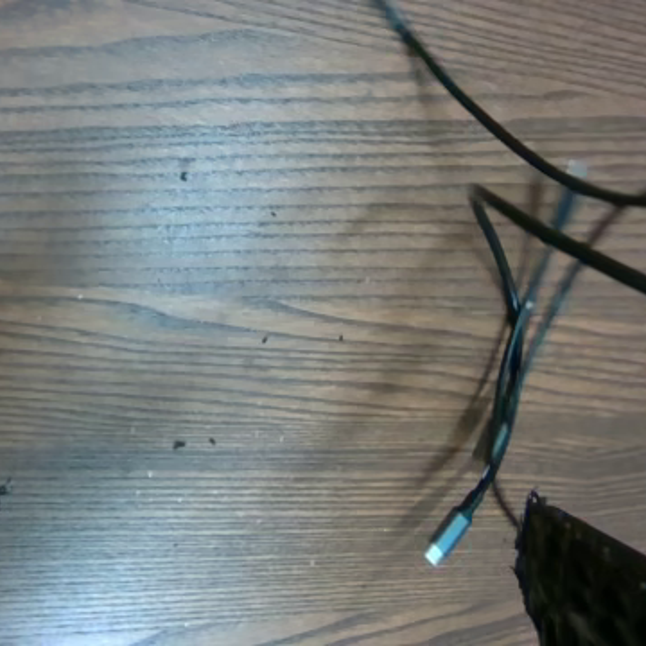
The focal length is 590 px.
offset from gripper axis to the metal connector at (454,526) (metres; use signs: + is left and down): [-0.115, 0.166]
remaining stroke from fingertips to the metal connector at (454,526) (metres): 0.165
